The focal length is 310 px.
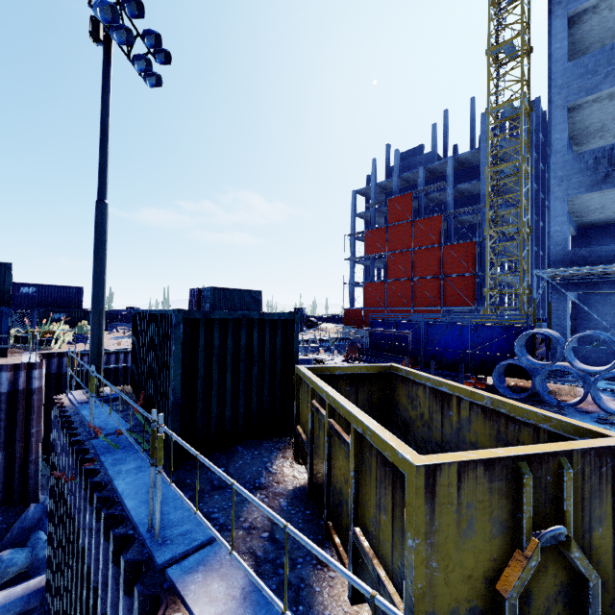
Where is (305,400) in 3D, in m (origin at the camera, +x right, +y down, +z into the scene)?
(-0.04, 1.47, 4.86)

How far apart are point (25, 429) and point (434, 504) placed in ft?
64.6

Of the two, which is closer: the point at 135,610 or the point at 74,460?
the point at 135,610

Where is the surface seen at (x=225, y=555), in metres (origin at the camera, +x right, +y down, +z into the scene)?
(-0.86, 2.61, 3.23)

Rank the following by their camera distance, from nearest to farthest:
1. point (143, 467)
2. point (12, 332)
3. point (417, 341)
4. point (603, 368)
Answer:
1. point (143, 467)
2. point (603, 368)
3. point (417, 341)
4. point (12, 332)

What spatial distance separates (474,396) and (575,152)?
2176 cm

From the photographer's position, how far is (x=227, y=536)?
11.6 feet

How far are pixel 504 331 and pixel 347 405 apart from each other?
11.2 m

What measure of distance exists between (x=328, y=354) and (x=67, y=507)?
15.2 metres

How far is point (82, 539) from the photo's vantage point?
195 inches

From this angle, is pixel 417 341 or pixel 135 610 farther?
pixel 417 341

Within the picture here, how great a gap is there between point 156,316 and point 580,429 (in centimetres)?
681

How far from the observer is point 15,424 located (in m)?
14.4

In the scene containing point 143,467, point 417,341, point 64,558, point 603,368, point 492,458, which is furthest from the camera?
point 417,341

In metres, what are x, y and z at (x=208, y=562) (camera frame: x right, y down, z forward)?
(-1.01, 2.60, 3.13)

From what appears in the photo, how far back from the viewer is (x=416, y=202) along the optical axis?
1786 inches

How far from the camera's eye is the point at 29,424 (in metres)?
14.7

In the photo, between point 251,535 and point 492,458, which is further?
point 251,535

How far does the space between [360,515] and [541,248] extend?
52315 mm

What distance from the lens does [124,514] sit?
13.0 feet

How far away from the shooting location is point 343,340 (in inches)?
1454

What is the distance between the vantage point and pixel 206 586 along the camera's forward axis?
9.38ft

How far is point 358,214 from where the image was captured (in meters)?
51.5
